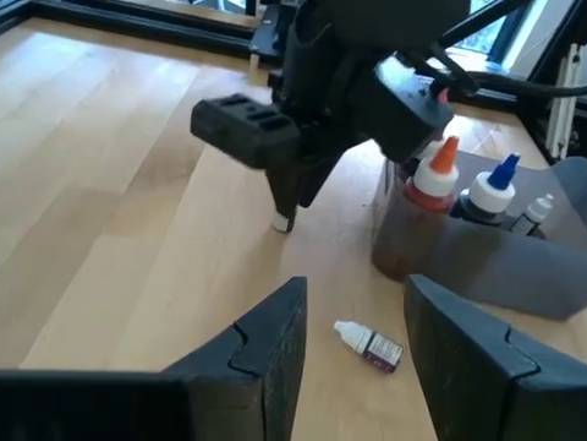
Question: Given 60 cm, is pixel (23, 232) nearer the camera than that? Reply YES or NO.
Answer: YES.

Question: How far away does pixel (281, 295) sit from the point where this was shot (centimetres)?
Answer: 9.1 cm.

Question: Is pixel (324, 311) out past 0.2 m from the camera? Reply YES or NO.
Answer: YES.

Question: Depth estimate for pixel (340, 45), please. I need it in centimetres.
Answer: 22.4 cm.

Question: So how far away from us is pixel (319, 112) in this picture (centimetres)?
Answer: 24.6 cm.

